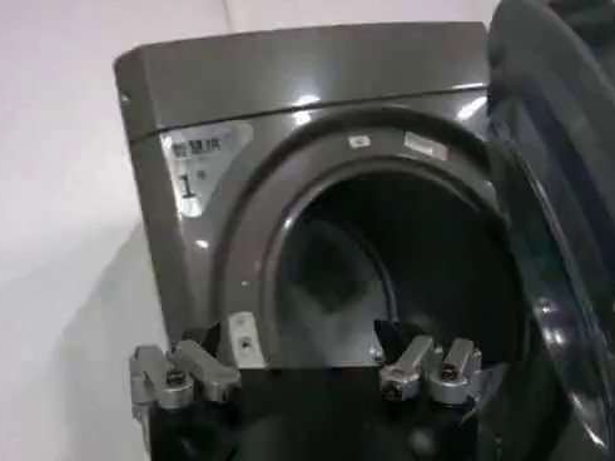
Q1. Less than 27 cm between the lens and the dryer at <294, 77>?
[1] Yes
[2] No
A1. [2]

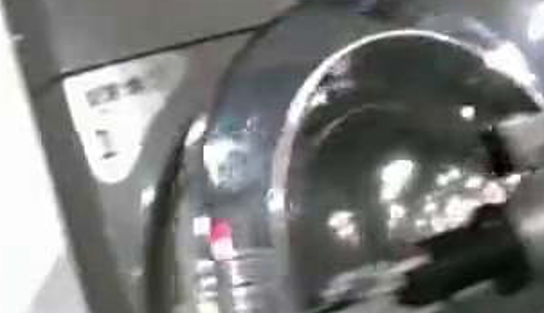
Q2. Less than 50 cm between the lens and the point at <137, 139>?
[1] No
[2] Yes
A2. [1]

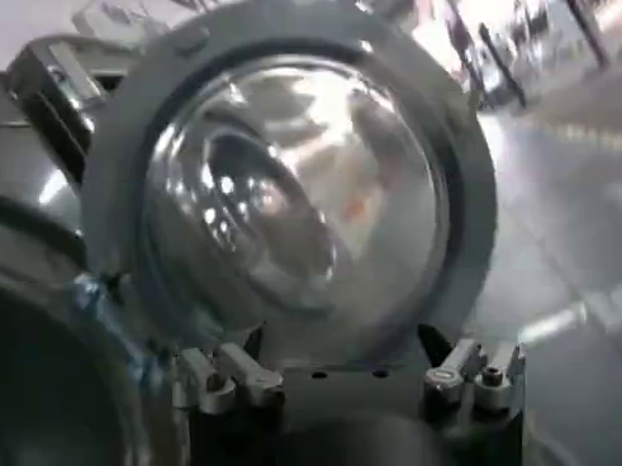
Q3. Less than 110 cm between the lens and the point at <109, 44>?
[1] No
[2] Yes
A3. [2]

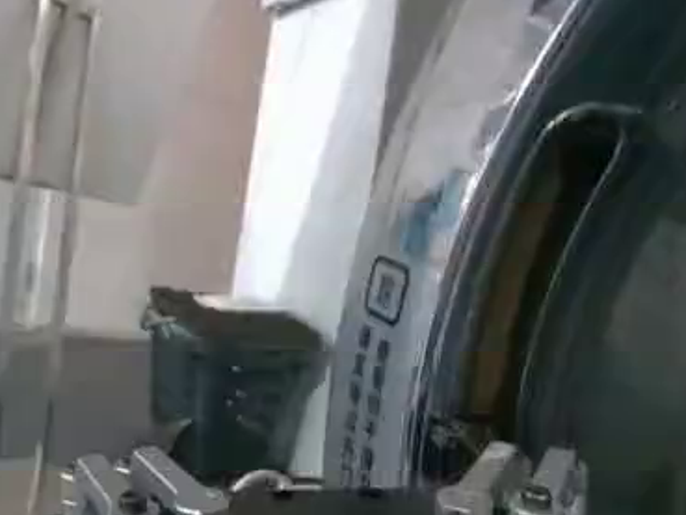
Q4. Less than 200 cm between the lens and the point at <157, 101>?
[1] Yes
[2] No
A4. [1]

